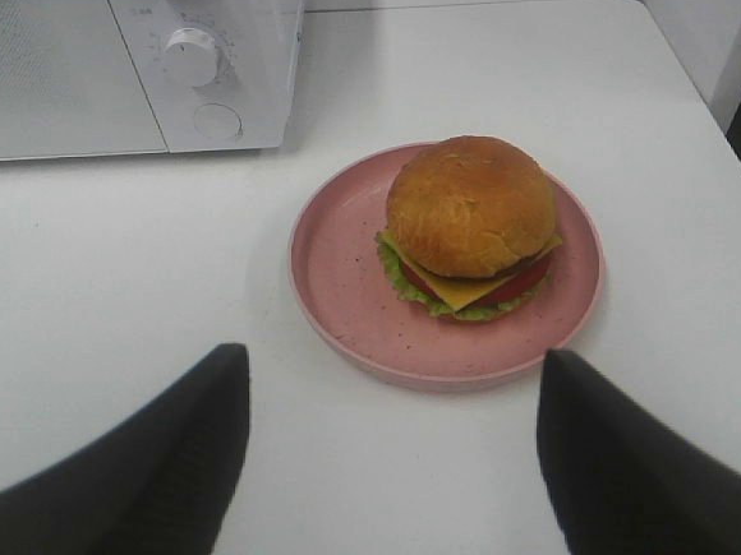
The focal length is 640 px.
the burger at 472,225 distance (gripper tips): 0.236 m
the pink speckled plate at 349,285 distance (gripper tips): 0.314 m
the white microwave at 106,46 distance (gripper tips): 0.409 m
